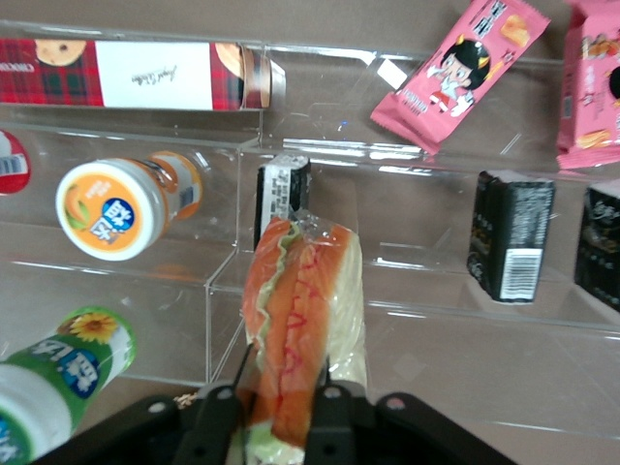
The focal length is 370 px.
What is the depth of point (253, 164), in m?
0.338
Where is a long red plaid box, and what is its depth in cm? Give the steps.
Location: (84, 73)
Edges: (135, 107), (136, 41)
Span in the image = sqrt((136 - 135)^2 + (107 - 41)^2) = 66 px
Physical span ≈ 3.9 cm
Distance from the camera = focal length * physical span / span in the image = 370 * 3.9 / 66 = 21.9 cm
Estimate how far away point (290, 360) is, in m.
0.125
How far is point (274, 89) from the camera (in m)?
0.333
